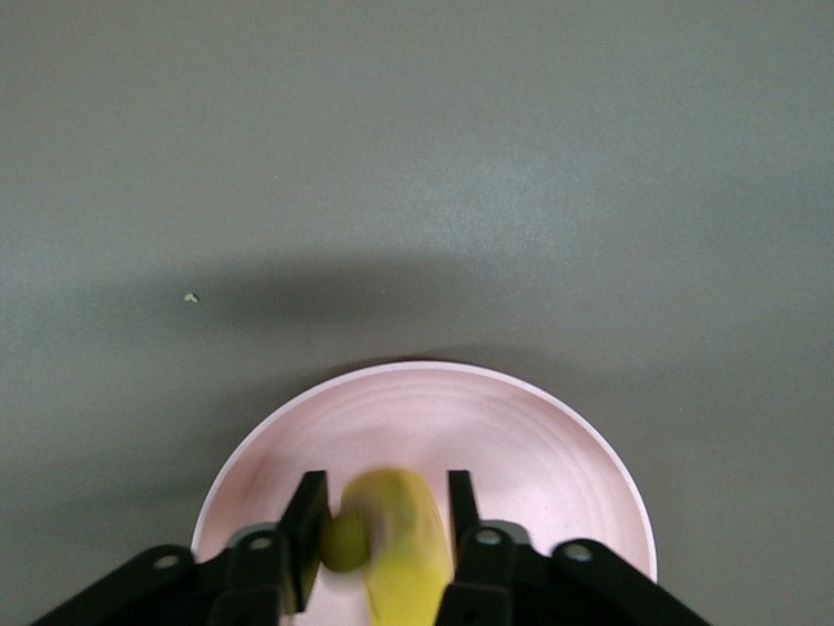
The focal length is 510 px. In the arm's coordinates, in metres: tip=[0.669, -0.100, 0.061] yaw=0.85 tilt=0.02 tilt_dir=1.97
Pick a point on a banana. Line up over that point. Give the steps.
Banana: pixel (386, 528)
Where the gripper would land: (387, 497)
Offset right in the image ≈ 0.000 m
Offset up in the image ≈ -0.006 m
Image right, in the arm's axes = (cos(yaw), sin(yaw)) = (cos(0.85), sin(0.85)) = (0.660, 0.751)
Image up, in the arm's axes = (-sin(yaw), cos(yaw)) = (-0.751, 0.660)
Move = offset right · image right + offset up · image up = 0.000 · (0.660, 0.751) + (-0.006) · (-0.751, 0.660) = (0.005, -0.004) m
New position = tip + move = (0.669, -0.100) + (0.005, -0.004) = (0.674, -0.104) m
Distance to move = √(0.005² + (-0.004)²) = 0.006 m
Lined up before the move (within 0.02 m)? 0.006 < 0.02, so yes
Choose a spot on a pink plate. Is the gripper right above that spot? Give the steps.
Pink plate: pixel (433, 417)
Where the gripper would land: (387, 497)
Offset right in the image ≈ 0.018 m
Offset up in the image ≈ 0.009 m
Image right, in the arm's axes = (cos(yaw), sin(yaw)) = (cos(0.85), sin(0.85)) = (0.660, 0.751)
Image up, in the arm's axes = (-sin(yaw), cos(yaw)) = (-0.751, 0.660)
Move = offset right · image right + offset up · image up = 0.018 · (0.660, 0.751) + 0.009 · (-0.751, 0.660) = (0.005, 0.019) m
New position = tip + move = (0.669, -0.100) + (0.005, 0.019) = (0.674, -0.081) m
Distance to move = √(0.005² + 0.019²) = 0.01965 m
Lined up (within 0.02 m)? 0.01965 < 0.02, so yes
